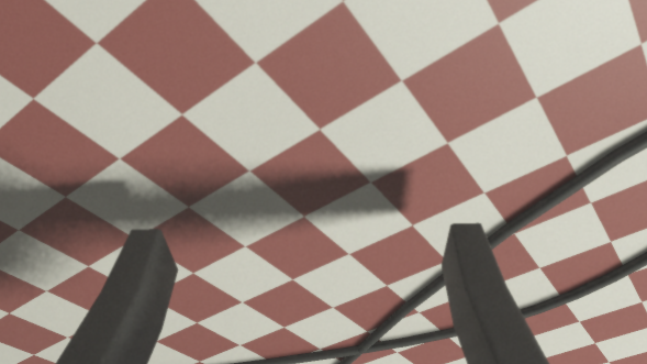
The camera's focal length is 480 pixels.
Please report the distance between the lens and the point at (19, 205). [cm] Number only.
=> 16.1
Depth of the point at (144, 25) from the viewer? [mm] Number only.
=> 117
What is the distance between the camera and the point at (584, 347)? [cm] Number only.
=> 24.2
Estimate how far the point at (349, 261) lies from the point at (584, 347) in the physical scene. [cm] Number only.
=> 14.3
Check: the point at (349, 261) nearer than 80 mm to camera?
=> No.
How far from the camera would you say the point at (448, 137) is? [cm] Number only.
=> 14.4
